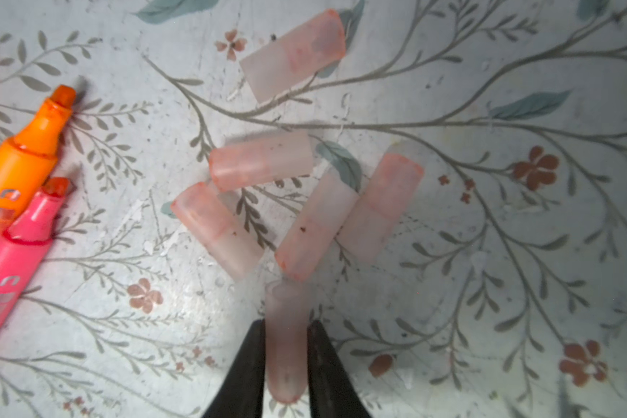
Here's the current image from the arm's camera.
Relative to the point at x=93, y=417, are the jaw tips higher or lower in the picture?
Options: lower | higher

higher

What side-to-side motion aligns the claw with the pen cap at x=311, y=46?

Right by 0.7 cm.

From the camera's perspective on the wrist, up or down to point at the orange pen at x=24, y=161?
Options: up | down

up

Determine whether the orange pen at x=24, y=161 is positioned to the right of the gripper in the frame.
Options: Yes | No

No

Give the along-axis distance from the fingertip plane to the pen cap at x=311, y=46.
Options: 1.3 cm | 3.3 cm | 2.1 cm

3.3 cm

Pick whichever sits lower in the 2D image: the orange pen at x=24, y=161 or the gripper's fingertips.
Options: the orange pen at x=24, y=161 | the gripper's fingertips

the gripper's fingertips

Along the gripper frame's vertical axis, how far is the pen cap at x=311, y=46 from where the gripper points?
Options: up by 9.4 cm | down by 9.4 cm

up by 9.4 cm

